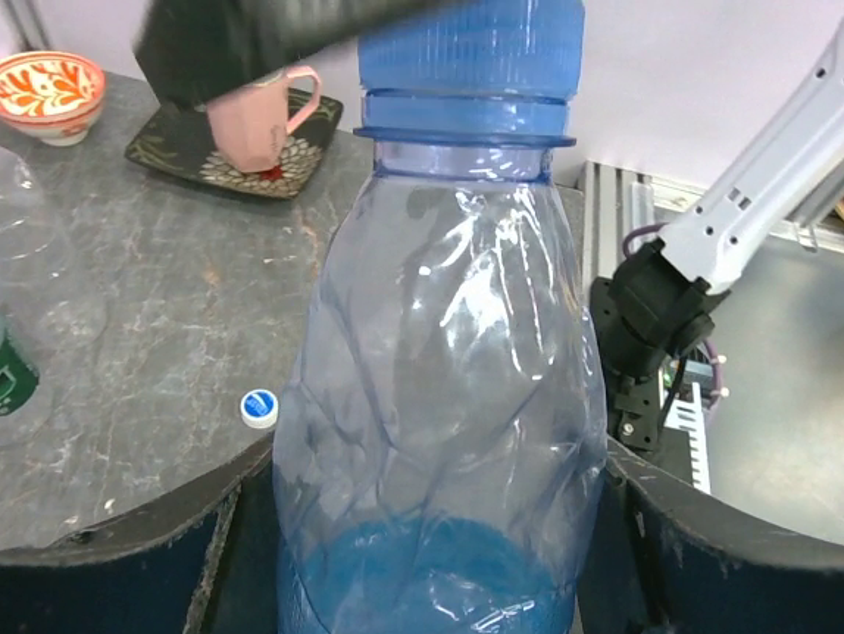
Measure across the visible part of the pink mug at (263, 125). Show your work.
Physical size ≈ 11.7 cm
Edges: (217, 144), (318, 103)
Size in pixels = √((318 − 217)² + (144 − 103)²) = 109 px
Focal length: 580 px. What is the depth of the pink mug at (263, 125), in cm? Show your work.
Depth = focal length × physical size ÷ size in pixels = 580 × 11.7 ÷ 109 = 62.3 cm
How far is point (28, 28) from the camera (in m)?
0.709
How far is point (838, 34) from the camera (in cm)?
35.0
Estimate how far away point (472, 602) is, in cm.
8.5
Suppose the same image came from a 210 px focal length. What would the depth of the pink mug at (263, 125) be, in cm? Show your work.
Depth = focal length × physical size ÷ size in pixels = 210 × 11.7 ÷ 109 = 22.5 cm
